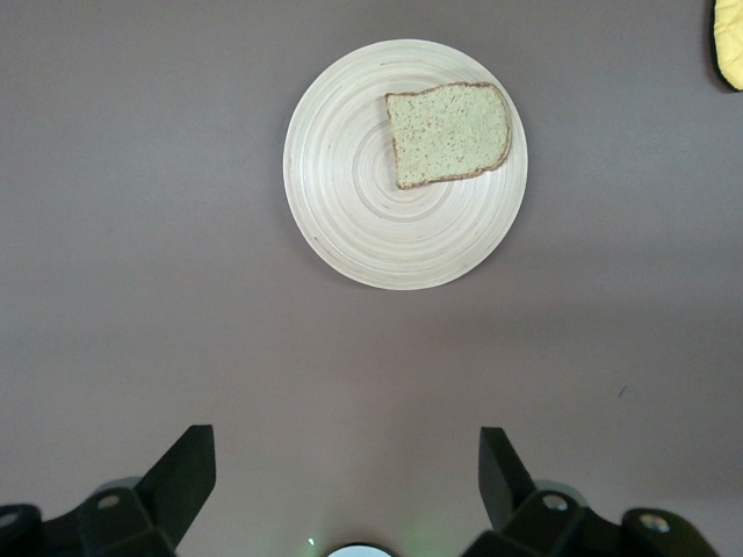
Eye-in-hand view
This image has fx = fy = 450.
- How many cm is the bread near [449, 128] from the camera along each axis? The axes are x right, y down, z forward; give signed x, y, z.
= 9.1, -18.9, 54.6
